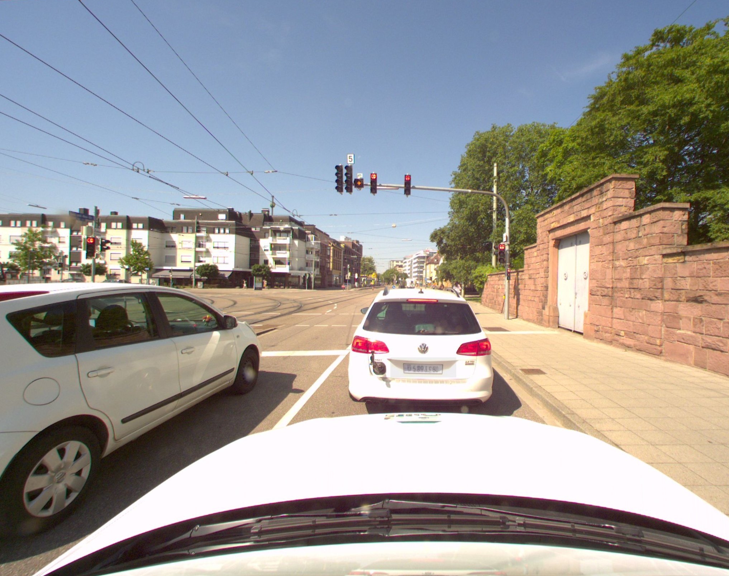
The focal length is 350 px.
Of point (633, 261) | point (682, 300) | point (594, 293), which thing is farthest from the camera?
point (594, 293)

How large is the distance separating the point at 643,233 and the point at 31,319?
28.0 ft

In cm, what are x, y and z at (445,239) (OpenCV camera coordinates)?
(611, -354, 2503)

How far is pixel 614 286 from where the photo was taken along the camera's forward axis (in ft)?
23.6

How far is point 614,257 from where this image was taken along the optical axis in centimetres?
719

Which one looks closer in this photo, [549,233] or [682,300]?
[682,300]

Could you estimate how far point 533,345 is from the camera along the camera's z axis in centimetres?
759

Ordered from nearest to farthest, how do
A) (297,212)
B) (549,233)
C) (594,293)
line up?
1. (594,293)
2. (549,233)
3. (297,212)

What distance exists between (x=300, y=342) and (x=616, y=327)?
7469 mm

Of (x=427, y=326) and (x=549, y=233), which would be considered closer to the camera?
(x=427, y=326)

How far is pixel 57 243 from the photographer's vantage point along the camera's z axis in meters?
69.3

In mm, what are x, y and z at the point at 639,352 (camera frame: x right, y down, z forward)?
(5481, 1260, 6271)

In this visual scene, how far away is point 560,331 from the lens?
9719 mm

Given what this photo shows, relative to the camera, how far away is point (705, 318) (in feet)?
15.8

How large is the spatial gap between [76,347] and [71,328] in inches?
6.5

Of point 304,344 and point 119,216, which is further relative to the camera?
point 119,216

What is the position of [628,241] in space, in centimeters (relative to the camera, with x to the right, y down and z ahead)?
(559, -96, 665)

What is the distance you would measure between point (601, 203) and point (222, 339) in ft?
27.8

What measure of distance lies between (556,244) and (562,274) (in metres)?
1.03

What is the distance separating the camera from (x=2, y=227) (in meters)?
70.5

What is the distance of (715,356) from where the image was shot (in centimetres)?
465

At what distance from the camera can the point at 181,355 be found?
371 cm

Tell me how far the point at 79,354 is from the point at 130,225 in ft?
250
